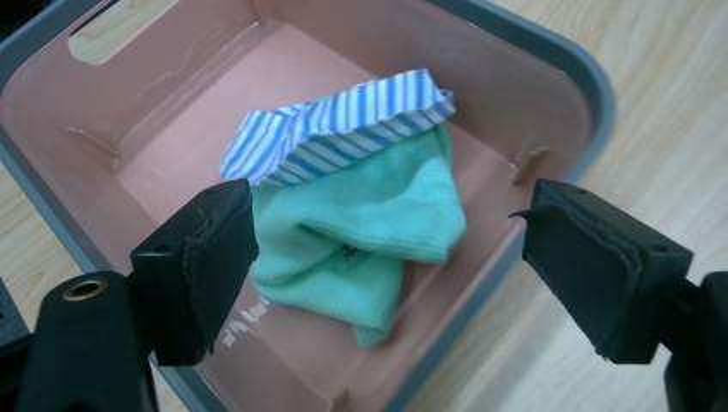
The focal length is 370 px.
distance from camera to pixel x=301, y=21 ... 277 mm
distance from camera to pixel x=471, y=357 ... 194 mm
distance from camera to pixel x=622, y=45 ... 252 mm
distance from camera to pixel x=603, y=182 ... 219 mm
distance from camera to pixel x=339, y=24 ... 250 mm
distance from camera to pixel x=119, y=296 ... 64 mm
